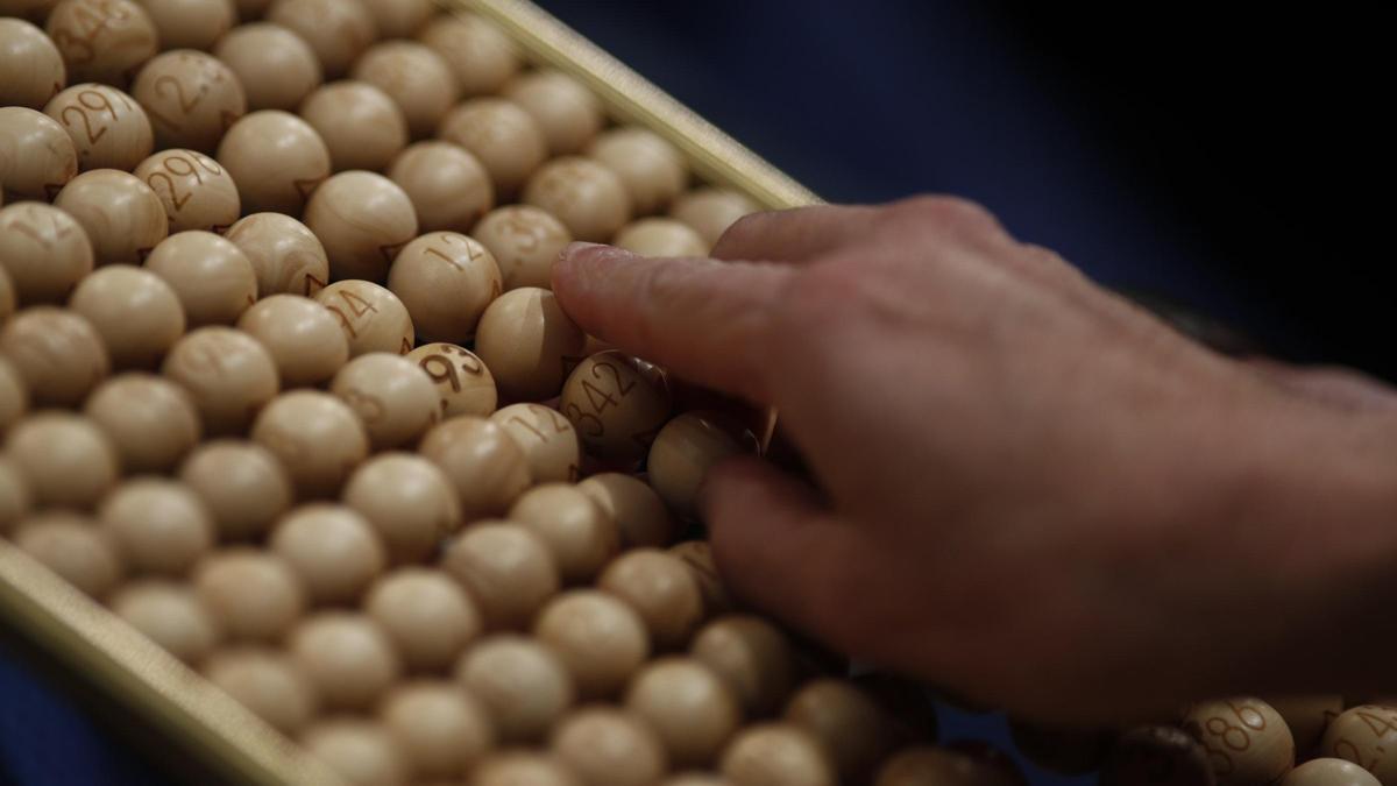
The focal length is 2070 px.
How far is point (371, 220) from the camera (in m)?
0.428
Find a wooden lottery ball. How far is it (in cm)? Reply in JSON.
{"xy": [517, 686], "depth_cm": 35.3}
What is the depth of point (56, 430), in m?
0.352
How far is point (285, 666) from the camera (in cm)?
34.5
